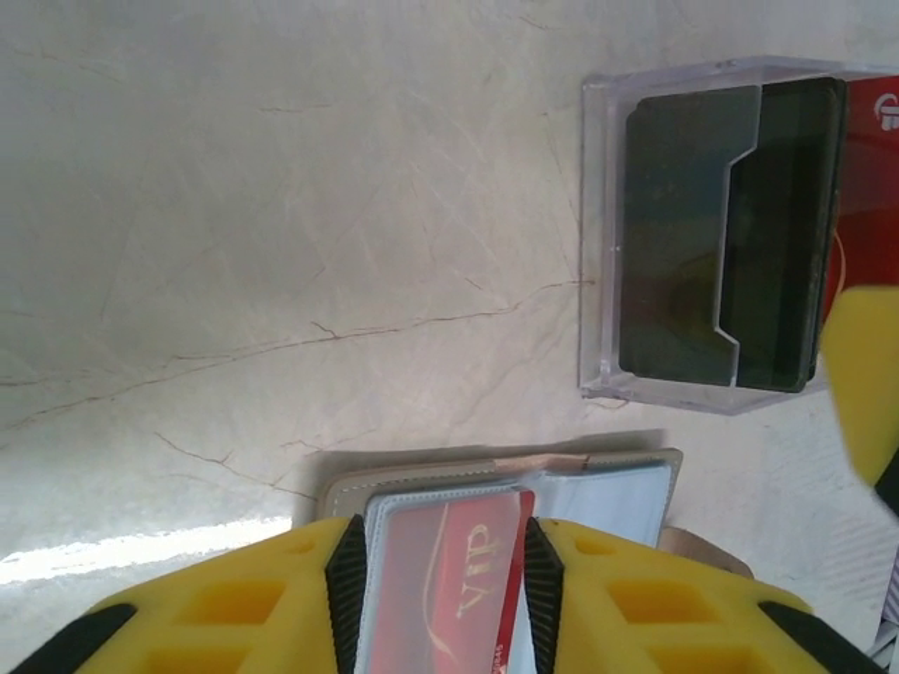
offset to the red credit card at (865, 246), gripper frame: right by 13.7 cm, up by 2.2 cm, forward by 10.3 cm
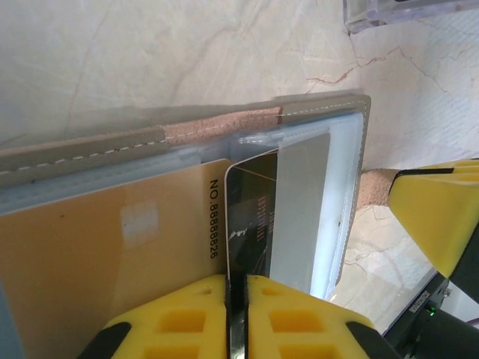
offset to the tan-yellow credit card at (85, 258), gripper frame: left by 3.2 cm, up by 3.1 cm, back by 2.0 cm
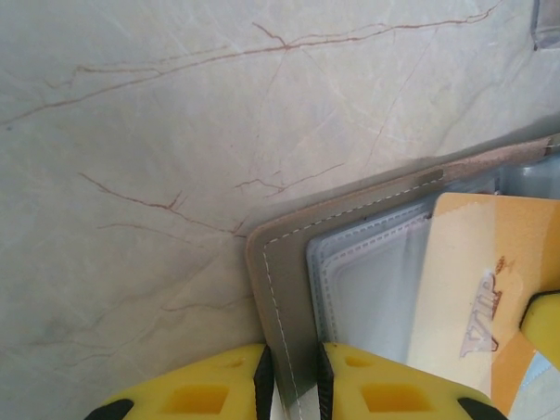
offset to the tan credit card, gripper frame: right by 5.7 cm, up by 2.1 cm, forward by 1.9 cm
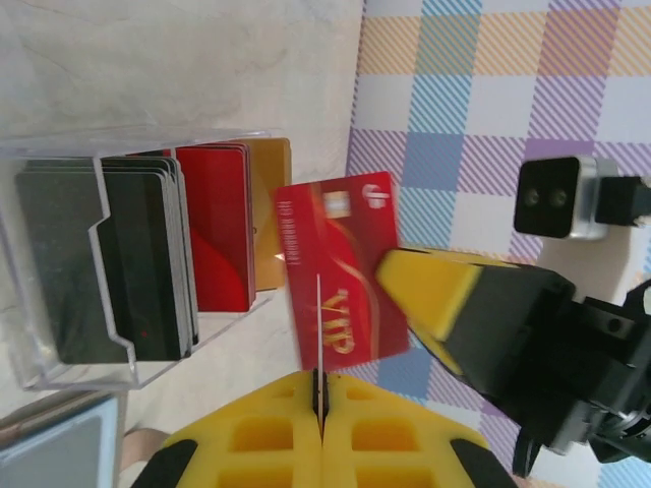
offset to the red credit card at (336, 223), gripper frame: right by 0.7 cm, up by 0.5 cm, forward by 9.1 cm
